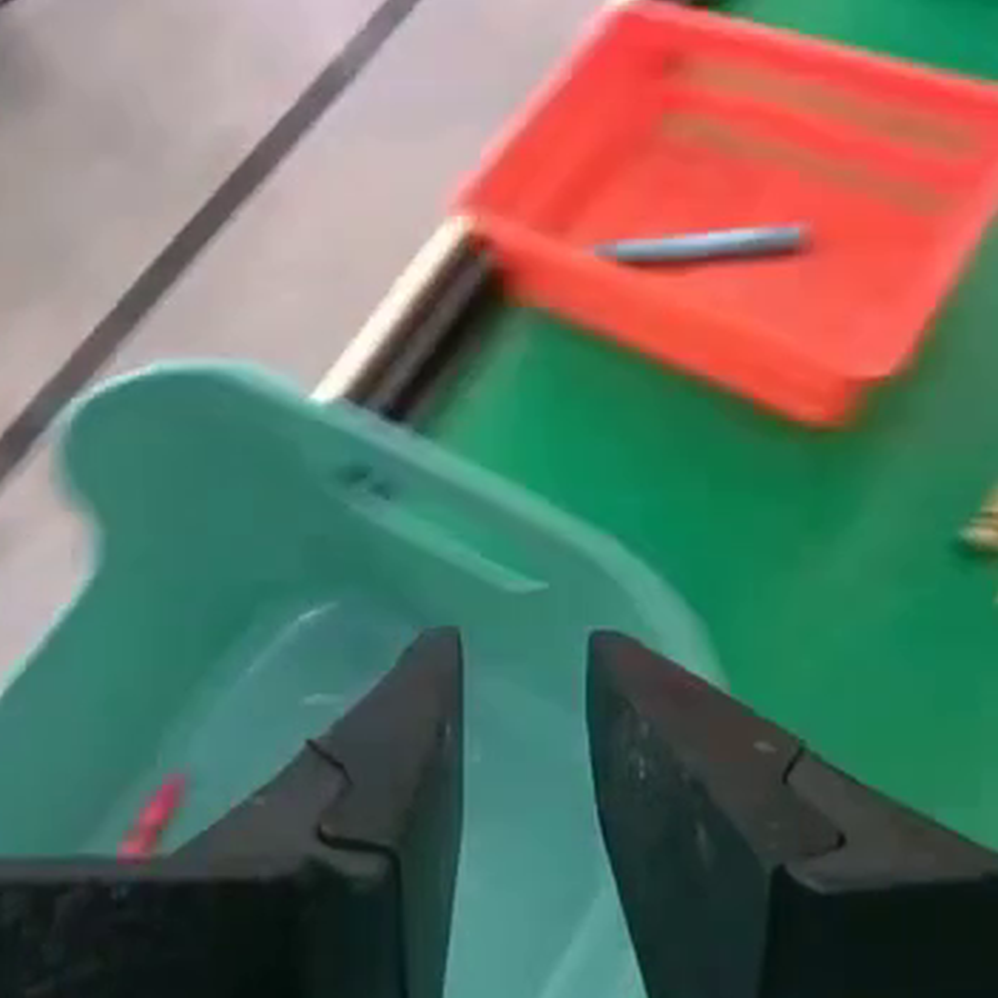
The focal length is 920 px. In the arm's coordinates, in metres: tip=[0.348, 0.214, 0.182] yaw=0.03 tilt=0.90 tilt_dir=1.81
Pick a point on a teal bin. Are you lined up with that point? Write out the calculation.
Teal bin: pixel (263, 558)
Where the gripper would land if it went straight down: (640, 880)
Gap right in the picture ≈ -0.103 m
Gap up in the picture ≈ 0.093 m
Picture right, in the arm's axes = (cos(yaw), sin(yaw)) = (cos(0.03), sin(0.03)) = (1.000, 0.030)
Picture up, in the arm's axes = (-sin(yaw), cos(yaw)) = (-0.030, 1.000)
Move = gap right * picture right + gap up * picture up = -0.103 * (1.000, 0.030) + 0.093 * (-0.030, 1.000) = (-0.106, 0.090) m
Target = tip + move = (0.348, 0.214) + (-0.106, 0.090) = (0.242, 0.304) m
Length of the move = sqrt((-0.106)^2 + 0.090^2) = 0.139 m
Lined up (within 0.02 m)? 0.139 >= 0.02, so no
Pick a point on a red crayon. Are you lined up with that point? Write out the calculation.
Red crayon: pixel (143, 823)
Where the gripper would land if it went straight down: (640, 880)
Gap right in the picture ≈ -0.155 m
Gap up in the picture ≈ 0.022 m
Picture right, in the arm's axes = (cos(yaw), sin(yaw)) = (cos(0.03), sin(0.03)) = (1.000, 0.030)
Picture up, in the arm's axes = (-sin(yaw), cos(yaw)) = (-0.030, 1.000)
Move = gap right * picture right + gap up * picture up = -0.155 * (1.000, 0.030) + 0.022 * (-0.030, 1.000) = (-0.156, 0.017) m
Target = tip + move = (0.348, 0.214) + (-0.156, 0.017) = (0.192, 0.231) m
Length of the move = sqrt((-0.156)^2 + 0.017^2) = 0.157 m
Lined up (within 0.02 m)? 0.157 >= 0.02, so no
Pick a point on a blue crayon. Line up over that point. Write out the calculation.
Blue crayon: pixel (706, 245)
Where the gripper would land if it went straight down: (640, 880)
Gap right in the picture ≈ 0.049 m
Gap up in the picture ≈ 0.215 m
Picture right, in the arm's axes = (cos(yaw), sin(yaw)) = (cos(0.03), sin(0.03)) = (1.000, 0.030)
Picture up, in the arm's axes = (-sin(yaw), cos(yaw)) = (-0.030, 1.000)
Move = gap right * picture right + gap up * picture up = 0.049 * (1.000, 0.030) + 0.215 * (-0.030, 1.000) = (0.043, 0.216) m
Target = tip + move = (0.348, 0.214) + (0.043, 0.216) = (0.391, 0.430) m
Length of the move = sqrt(0.043^2 + 0.216^2) = 0.220 m
Lined up to begin with (within 0.02 m)? 0.220 >= 0.02, so no
